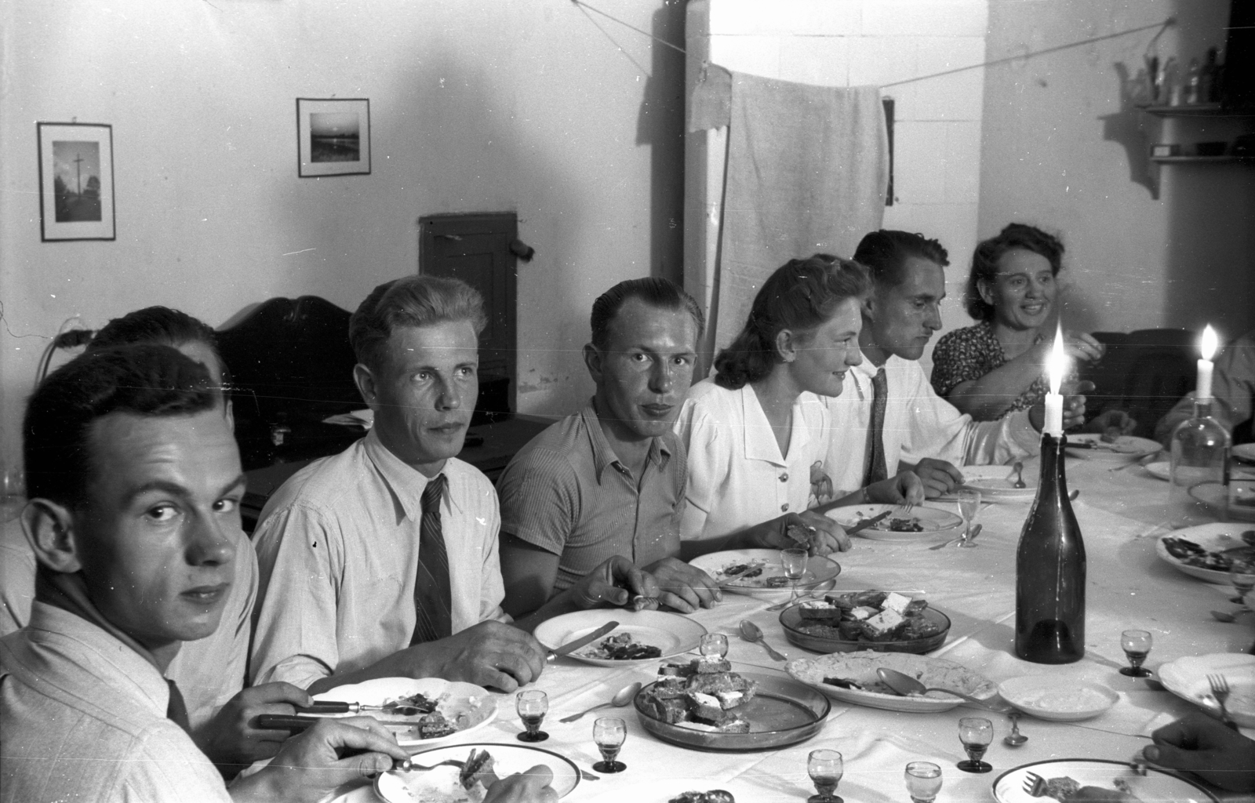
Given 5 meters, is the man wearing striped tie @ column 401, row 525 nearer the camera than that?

yep

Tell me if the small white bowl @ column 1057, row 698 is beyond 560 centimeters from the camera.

nope

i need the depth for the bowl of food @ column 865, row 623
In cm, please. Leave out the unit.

254.2

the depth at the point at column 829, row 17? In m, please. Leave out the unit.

2.651

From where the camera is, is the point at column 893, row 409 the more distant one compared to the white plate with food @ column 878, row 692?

yep

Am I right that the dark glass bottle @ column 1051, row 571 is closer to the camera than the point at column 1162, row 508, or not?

yep

